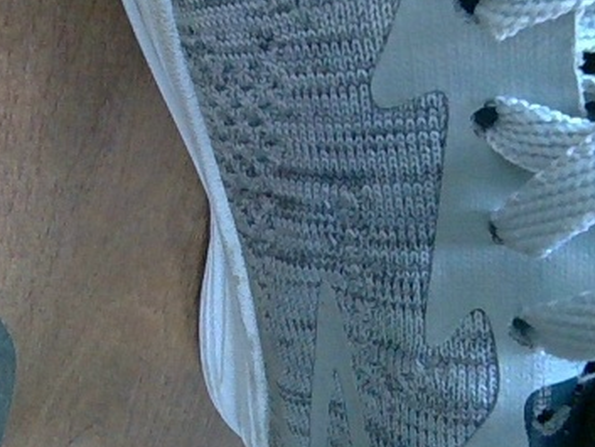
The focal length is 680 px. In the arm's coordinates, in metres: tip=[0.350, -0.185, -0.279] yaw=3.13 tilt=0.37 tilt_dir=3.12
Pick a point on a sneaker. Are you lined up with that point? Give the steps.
Sneaker: at (358, 127)
Where the gripper would land: (233, 275)
Gap right in the picture ≈ 0.008 m
Gap up in the picture ≈ 0.035 m
Picture right, in the arm's axes = (cos(yaw), sin(yaw)) = (cos(3.13), sin(3.13)) = (-1.000, 0.012)
Picture up, in the arm's axes = (-sin(yaw), cos(yaw)) = (-0.012, -1.000)
Move = gap right · picture right + gap up · picture up = 0.008 · (-1.000, 0.012) + 0.035 · (-0.012, -1.000) = (-0.008, -0.035) m
Goal = tip + move = (0.350, -0.185) + (-0.008, -0.035) = (0.342, -0.220) m
Distance to move = √((-0.008)² + (-0.035)²) = 0.036 m
Lined up (within 0.02 m)? 0.036 ≥ 0.02, so no
